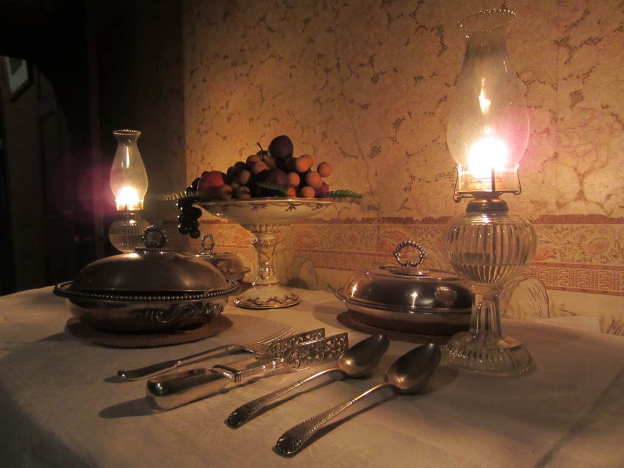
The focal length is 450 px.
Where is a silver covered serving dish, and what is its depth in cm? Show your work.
Location: (147, 289)
Edge pixels: (55, 293), (238, 284)
Size in pixels = sqrt((238 - 55)^2 + (293 - 284)^2) = 183 px
True size ≈ 24.8 cm
Distance = focal length * true size / size in pixels = 450 * 24.8 / 183 = 61.0 cm
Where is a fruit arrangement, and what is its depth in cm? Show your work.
Location: (258, 181)
Edge pixels: (163, 198), (329, 164)
Size in pixels = sqrt((329 - 163)^2 + (198 - 164)^2) = 169 px
True size ≈ 31.4 cm
Distance = focal length * true size / size in pixels = 450 * 31.4 / 169 = 83.6 cm
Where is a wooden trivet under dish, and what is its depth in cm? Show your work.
Location: (147, 336)
Edge pixels: (67, 331), (233, 323)
Size in pixels = sqrt((233 - 67)^2 + (331 - 323)^2) = 166 px
True size ≈ 23.1 cm
Distance = focal length * true size / size in pixels = 450 * 23.1 / 166 = 62.6 cm
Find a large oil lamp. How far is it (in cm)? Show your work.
Location: (483, 182)
Edge pixels: (488, 12), (490, 374)
Size in pixels = sqrt((490 - 488)^2 + (374 - 12)^2) = 362 px
True size ≈ 43.6 cm
Distance = focal length * true size / size in pixels = 450 * 43.6 / 362 = 54.2 cm
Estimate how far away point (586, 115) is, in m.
0.721
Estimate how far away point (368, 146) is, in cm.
99.4
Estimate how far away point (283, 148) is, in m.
0.847
